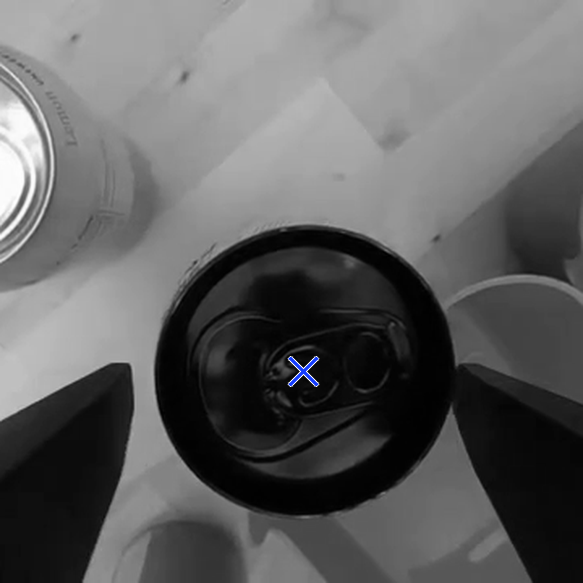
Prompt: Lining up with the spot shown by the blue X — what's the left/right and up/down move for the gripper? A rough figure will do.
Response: The move is 0 centimeters to the left and 1 centimeter up.

